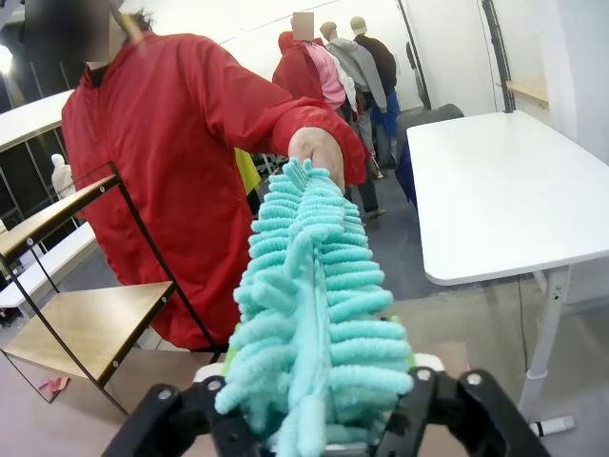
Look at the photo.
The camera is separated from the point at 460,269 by 55.0 centimetres.
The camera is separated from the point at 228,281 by 73.6 centimetres.
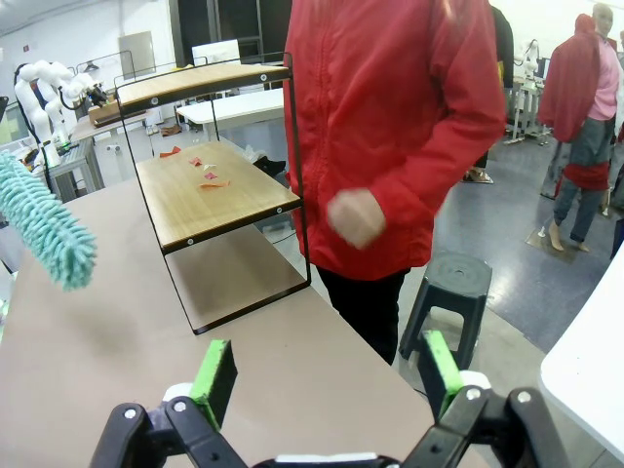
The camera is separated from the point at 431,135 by 49.5 centimetres.
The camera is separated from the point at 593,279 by 157.5 centimetres.
